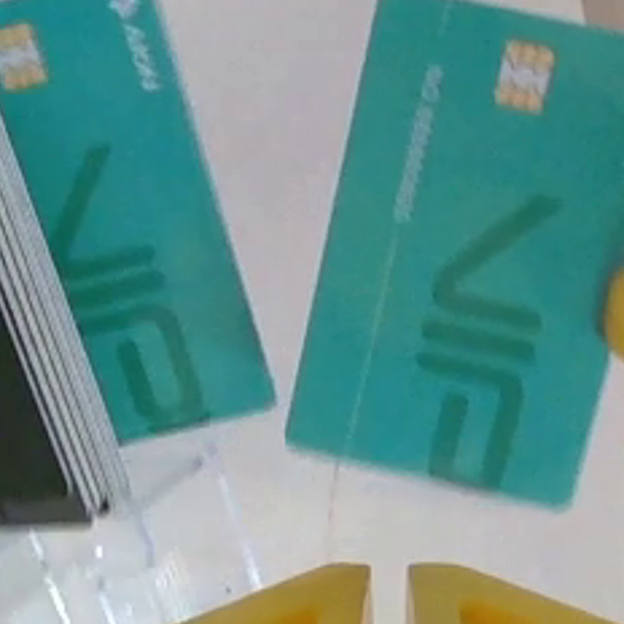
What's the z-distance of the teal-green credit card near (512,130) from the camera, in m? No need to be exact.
0.18 metres
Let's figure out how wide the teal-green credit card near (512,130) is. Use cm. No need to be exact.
5 centimetres
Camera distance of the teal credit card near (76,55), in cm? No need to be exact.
18 centimetres
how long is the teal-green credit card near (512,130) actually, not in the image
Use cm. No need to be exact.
8 centimetres
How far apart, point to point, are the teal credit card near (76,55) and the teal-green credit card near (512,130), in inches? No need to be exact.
3 inches
